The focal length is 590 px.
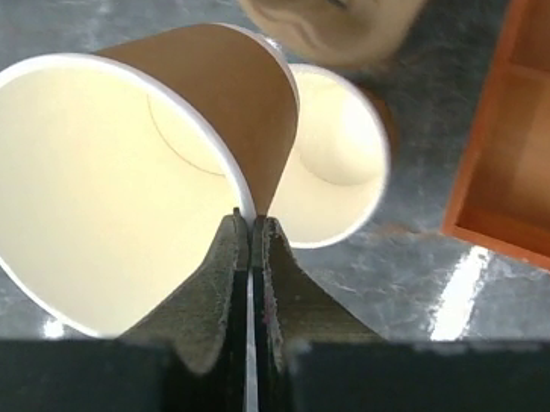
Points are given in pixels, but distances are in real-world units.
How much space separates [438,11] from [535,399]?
0.327 meters

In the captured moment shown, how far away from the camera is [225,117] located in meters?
0.143

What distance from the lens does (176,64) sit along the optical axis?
14.6 cm

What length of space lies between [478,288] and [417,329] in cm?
4.7

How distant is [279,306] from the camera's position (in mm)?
92

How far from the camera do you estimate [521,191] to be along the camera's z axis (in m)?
0.332

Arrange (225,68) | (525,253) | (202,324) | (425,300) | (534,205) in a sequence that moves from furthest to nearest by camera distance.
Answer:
(425,300)
(534,205)
(525,253)
(225,68)
(202,324)

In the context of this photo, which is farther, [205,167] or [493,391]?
[205,167]

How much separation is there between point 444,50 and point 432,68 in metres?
0.012

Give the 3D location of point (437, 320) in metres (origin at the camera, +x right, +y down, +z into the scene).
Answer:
(0.099, 0.069, 0.373)

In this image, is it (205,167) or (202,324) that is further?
(205,167)

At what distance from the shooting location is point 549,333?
350 mm

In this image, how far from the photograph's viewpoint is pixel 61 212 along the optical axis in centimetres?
18.8

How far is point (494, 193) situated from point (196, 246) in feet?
0.658

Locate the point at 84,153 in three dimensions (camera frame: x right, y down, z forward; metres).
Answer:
(-0.064, -0.018, 0.196)

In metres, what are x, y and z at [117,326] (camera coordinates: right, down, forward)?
(-0.047, 0.036, 0.180)

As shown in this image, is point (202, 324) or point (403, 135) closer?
point (202, 324)

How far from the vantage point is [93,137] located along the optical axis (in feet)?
0.649

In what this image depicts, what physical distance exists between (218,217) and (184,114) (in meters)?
0.088

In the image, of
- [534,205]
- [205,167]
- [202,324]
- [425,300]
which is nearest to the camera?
[202,324]

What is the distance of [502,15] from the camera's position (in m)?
0.317

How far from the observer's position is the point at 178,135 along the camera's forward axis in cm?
22.8

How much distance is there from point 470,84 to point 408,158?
0.056 metres
